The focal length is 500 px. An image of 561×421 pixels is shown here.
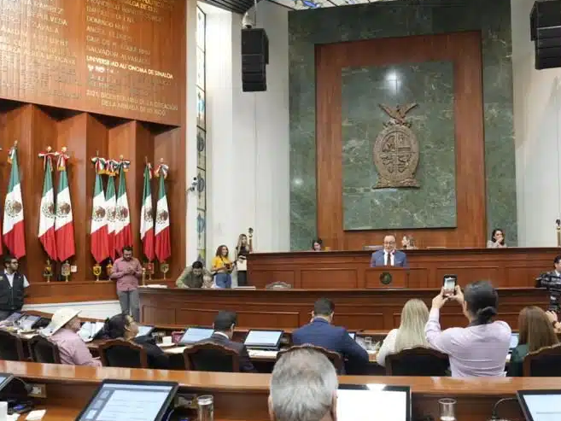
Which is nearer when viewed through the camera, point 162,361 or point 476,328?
point 476,328

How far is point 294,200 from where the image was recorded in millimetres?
11354

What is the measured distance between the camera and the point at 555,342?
3031 millimetres

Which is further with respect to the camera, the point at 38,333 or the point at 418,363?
the point at 38,333

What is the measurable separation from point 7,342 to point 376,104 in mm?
8780

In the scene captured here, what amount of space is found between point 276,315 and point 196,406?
370cm

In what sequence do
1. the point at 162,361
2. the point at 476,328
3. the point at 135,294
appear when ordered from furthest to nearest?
the point at 135,294 > the point at 162,361 > the point at 476,328

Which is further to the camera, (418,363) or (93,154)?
(93,154)

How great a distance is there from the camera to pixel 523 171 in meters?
10.1

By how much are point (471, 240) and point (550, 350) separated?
25.5ft

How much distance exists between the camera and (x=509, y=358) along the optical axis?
10.9 feet

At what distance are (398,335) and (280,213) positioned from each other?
320 inches

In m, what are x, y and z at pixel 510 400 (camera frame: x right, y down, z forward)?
(0.90, 0.74, 1.82)

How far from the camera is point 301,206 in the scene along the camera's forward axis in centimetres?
1128

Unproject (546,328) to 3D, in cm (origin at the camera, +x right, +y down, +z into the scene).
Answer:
(171, 75, 299)

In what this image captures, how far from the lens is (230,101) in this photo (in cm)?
1031

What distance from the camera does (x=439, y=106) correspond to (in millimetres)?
10825

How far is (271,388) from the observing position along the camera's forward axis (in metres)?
1.32

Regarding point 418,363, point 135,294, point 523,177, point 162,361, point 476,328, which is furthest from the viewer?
point 523,177

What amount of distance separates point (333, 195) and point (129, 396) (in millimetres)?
9298

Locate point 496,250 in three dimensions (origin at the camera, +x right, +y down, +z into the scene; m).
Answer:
(3.12, 0.58, 6.90)

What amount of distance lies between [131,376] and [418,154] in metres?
9.33

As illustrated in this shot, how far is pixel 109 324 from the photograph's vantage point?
4.63 meters
